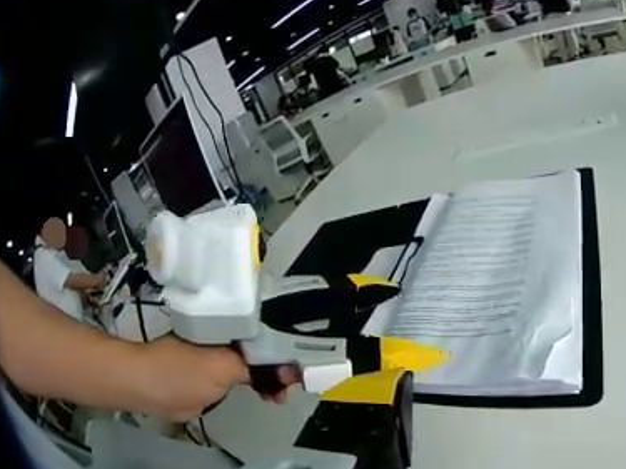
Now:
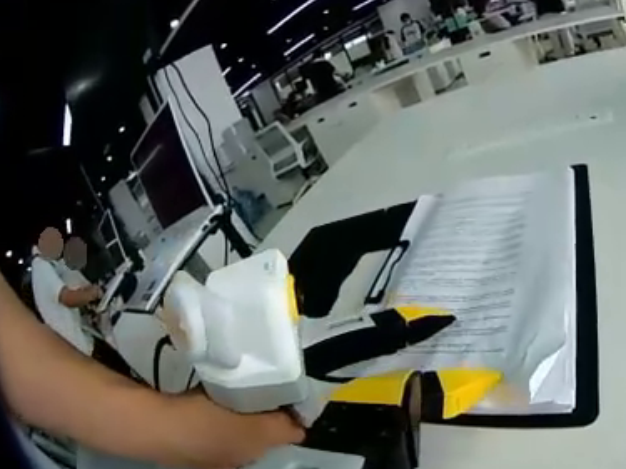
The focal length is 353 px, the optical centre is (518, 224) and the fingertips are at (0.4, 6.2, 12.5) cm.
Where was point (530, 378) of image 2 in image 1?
[538, 360]
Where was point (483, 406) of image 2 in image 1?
[493, 387]
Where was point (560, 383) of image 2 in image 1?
[566, 365]
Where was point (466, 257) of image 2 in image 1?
[478, 251]
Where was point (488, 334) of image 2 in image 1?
[498, 320]
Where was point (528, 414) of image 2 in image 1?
[536, 395]
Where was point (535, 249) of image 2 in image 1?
[543, 246]
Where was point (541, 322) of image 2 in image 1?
[549, 311]
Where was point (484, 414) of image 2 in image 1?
[494, 395]
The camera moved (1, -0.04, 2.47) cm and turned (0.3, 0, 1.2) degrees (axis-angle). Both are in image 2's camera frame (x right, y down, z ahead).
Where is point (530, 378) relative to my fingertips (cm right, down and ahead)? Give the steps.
In image 1: (538, 360)
Lens distortion: too large to triangulate
Depth by eye ≈ 21.2 cm
Right of the camera ≈ 0.8 cm
Down from the camera ≈ 9.9 cm
Offset = (right, down, depth) - fingertips = (0.8, 9.9, 21.2) - (0.4, 6.2, 12.5) = (0.4, 3.7, 8.7) cm
Is that point where the fingertips would close? no
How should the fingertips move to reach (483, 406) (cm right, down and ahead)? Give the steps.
In image 1: (493, 387)
Lens distortion: too large to triangulate
Depth by eye ≈ 20.9 cm
Right of the camera ≈ -2.3 cm
Down from the camera ≈ 12.0 cm
Offset = (right, down, depth) - fingertips = (-2.3, 12.0, 20.9) - (0.4, 6.2, 12.5) = (-2.7, 5.8, 8.4) cm
Is that point where the fingertips would close? no
